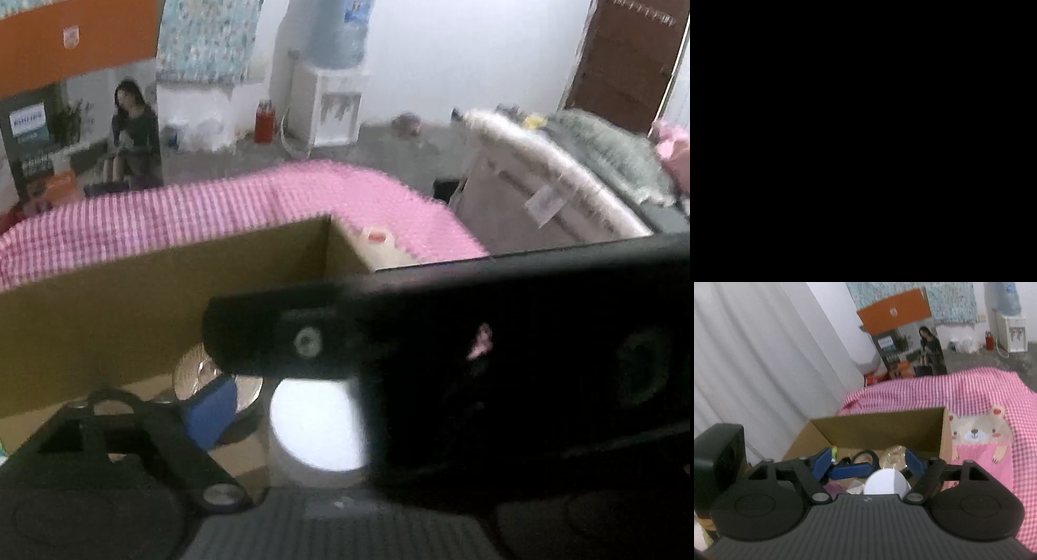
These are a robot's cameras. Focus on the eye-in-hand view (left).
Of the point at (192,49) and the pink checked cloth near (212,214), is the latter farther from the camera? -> no
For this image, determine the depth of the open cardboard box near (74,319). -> About 20.3 cm from the camera.
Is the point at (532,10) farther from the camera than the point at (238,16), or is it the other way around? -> The point at (532,10), I'd say.
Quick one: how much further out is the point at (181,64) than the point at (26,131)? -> It's 69.8 cm deeper.
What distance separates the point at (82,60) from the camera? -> 69.0 cm or so.
